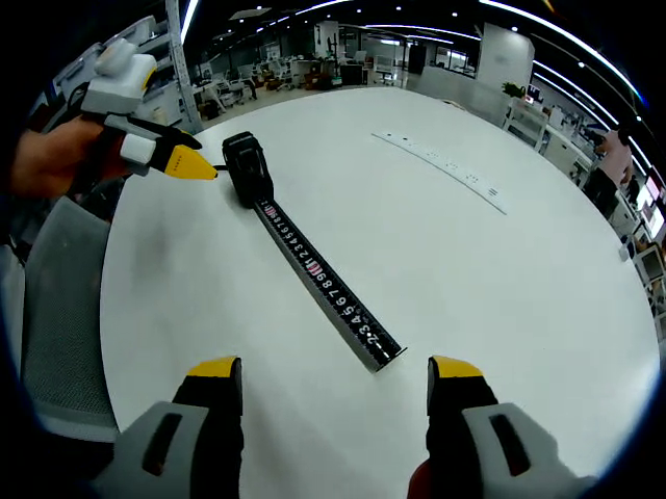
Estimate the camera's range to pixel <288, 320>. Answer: approximately 17.9cm
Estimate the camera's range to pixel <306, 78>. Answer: approximately 355.4cm
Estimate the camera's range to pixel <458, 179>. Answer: approximately 30.6cm
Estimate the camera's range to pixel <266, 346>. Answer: approximately 16.5cm
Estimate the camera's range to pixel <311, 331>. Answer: approximately 17.3cm
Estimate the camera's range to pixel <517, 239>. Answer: approximately 23.1cm
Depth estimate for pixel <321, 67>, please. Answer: approximately 346.8cm
